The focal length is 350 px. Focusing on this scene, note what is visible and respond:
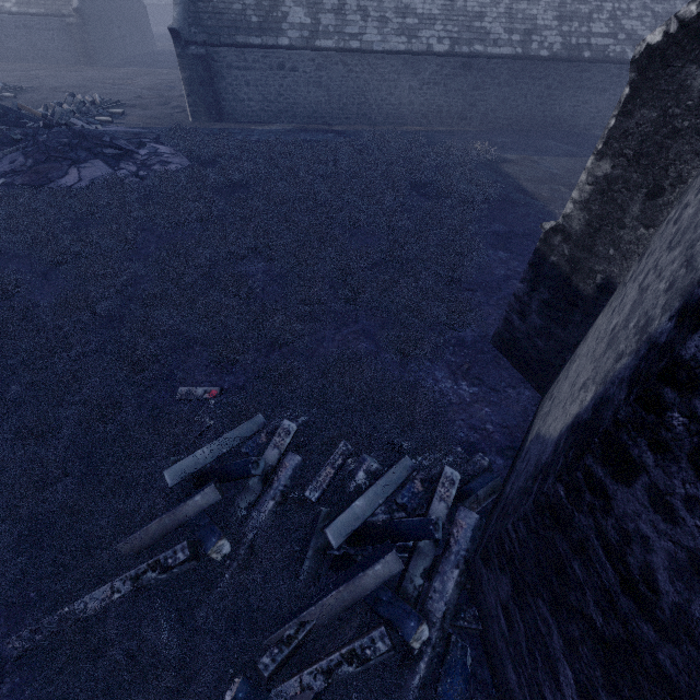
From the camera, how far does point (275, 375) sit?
5.07 meters

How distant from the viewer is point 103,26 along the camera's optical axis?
27812mm

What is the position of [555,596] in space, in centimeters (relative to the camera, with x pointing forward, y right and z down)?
(219, 129, 155)

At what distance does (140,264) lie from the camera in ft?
23.8

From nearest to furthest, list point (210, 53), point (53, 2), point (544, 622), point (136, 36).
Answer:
point (544, 622) < point (210, 53) < point (53, 2) < point (136, 36)

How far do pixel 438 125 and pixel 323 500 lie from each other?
19.3 m

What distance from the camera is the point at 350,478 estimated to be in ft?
13.5

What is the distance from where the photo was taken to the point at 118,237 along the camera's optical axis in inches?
318

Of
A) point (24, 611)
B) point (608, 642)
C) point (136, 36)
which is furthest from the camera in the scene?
point (136, 36)

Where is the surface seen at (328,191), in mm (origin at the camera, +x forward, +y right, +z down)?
(10281, -627, -4643)

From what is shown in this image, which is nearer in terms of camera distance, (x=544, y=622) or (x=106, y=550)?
(x=544, y=622)

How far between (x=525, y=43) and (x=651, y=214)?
17.9 meters

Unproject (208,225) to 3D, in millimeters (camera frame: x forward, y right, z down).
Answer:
(9094, -3680, -3225)

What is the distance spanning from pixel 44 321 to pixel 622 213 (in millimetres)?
8329

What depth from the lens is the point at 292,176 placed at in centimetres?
1116

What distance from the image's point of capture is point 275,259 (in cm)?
789

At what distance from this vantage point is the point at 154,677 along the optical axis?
2.84 meters

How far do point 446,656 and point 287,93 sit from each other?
65.5ft

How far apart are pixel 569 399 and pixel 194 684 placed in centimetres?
391

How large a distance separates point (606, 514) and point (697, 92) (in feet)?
12.2

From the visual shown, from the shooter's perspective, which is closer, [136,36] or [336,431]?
[336,431]

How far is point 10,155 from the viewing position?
11039mm

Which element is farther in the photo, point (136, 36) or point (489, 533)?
point (136, 36)
